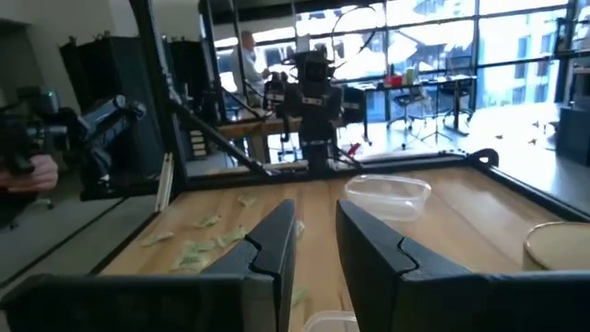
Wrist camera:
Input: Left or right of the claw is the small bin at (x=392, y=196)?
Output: right
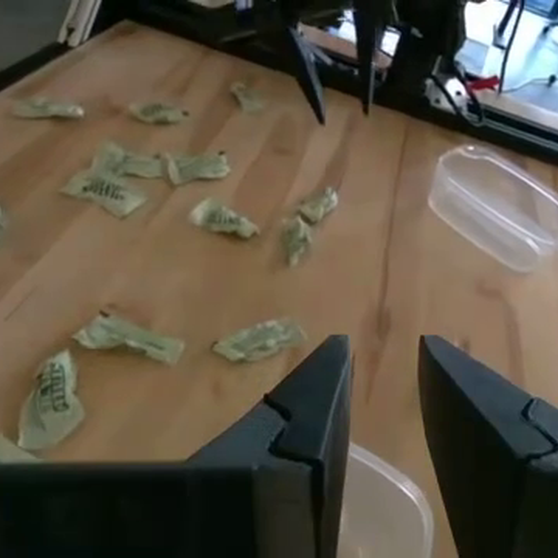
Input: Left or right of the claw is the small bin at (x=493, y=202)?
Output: right
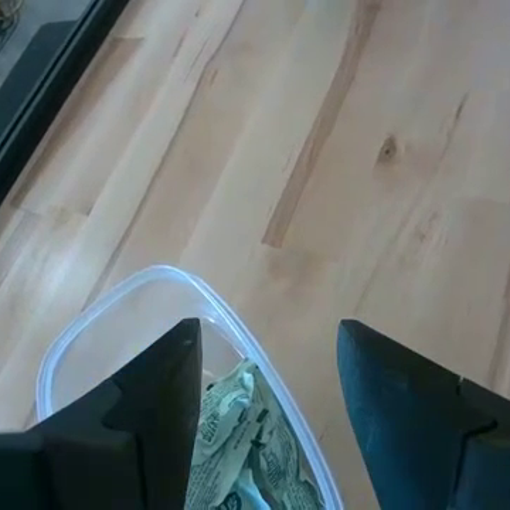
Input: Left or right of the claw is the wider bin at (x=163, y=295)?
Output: left
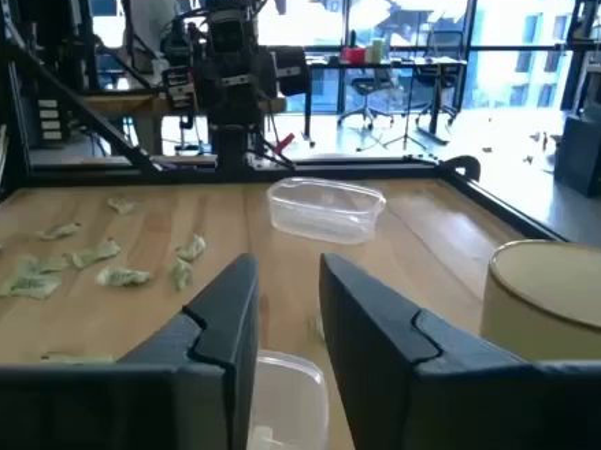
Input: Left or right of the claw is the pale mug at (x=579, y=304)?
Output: right
